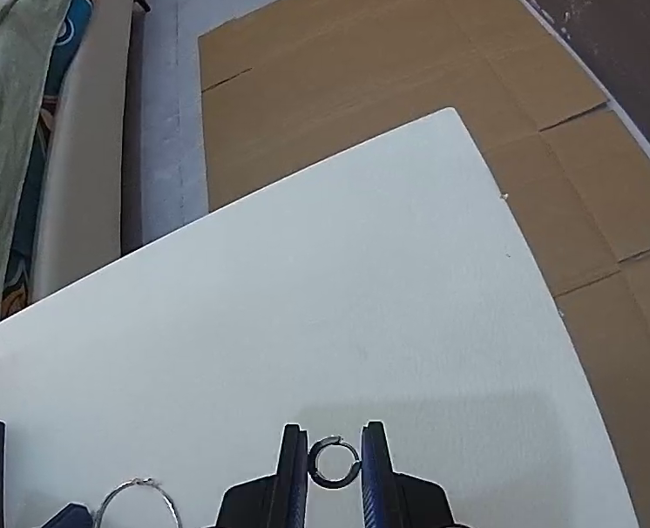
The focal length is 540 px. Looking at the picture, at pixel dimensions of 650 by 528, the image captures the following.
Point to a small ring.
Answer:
(335, 462)

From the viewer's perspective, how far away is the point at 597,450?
6.02 inches

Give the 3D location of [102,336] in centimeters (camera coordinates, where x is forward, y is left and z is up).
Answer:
(26.3, 11.7, -3.7)

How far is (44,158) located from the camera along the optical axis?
2.388ft

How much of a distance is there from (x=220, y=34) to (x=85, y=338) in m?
1.141

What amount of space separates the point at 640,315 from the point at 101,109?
945 millimetres

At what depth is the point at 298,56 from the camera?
1057mm

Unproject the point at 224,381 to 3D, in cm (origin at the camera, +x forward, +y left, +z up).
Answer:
(22.2, 4.3, -5.0)

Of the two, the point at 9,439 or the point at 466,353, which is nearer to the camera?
the point at 466,353

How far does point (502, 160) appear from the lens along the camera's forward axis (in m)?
0.762

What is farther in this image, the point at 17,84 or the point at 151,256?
the point at 17,84

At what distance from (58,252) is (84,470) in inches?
19.29

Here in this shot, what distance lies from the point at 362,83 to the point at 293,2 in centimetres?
40.1

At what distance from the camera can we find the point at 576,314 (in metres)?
0.614

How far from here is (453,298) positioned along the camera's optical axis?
0.657 ft

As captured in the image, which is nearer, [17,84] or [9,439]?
[9,439]

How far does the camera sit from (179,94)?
1155 millimetres

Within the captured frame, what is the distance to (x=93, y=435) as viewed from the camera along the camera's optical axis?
0.235 metres
